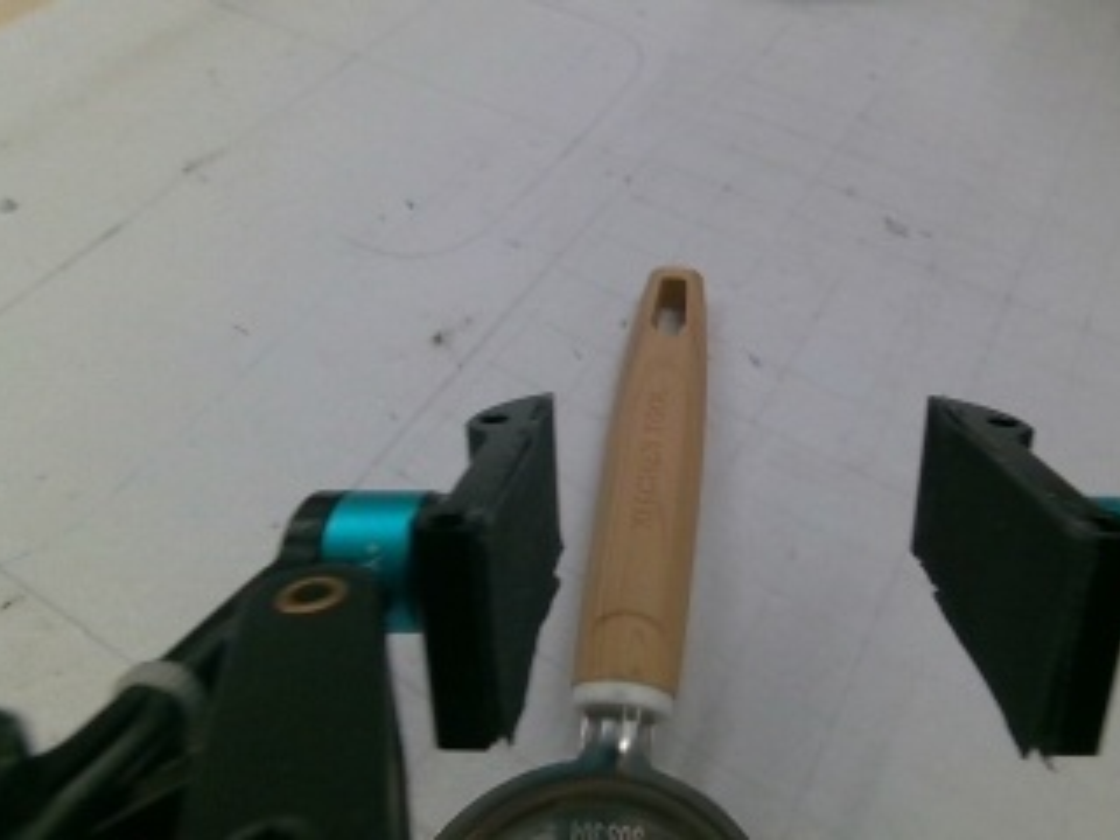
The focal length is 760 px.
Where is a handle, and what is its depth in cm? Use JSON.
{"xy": [635, 600], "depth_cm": 15.6}
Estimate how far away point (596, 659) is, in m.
0.149
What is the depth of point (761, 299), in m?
0.228
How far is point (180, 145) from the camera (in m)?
0.260
